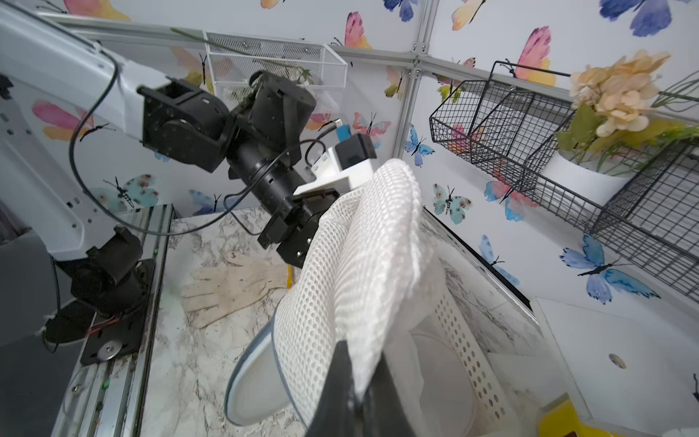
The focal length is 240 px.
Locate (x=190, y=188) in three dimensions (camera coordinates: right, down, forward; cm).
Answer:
(-45.9, -7.5, 69.5)

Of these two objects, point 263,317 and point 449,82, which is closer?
point 263,317

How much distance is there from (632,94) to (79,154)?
3.148 ft

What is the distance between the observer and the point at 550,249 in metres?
0.534

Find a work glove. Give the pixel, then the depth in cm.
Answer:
[235, 283], 51.5 cm

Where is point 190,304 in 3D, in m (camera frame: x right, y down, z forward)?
(-0.312, 0.159, 0.474)

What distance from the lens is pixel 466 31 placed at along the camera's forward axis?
1.986 feet

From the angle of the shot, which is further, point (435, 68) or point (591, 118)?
point (435, 68)

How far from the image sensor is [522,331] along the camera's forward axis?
0.515m

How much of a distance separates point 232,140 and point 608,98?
0.421 metres

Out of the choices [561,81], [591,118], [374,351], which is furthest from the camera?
[561,81]

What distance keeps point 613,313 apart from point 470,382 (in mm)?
308

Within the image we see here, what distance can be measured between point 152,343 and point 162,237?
26.3 cm

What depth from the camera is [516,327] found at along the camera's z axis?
0.520 meters

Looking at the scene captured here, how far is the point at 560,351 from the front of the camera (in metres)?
0.315

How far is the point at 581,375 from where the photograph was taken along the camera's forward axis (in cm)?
29.3

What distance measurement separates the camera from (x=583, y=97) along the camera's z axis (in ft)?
1.002

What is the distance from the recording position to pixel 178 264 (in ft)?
1.788
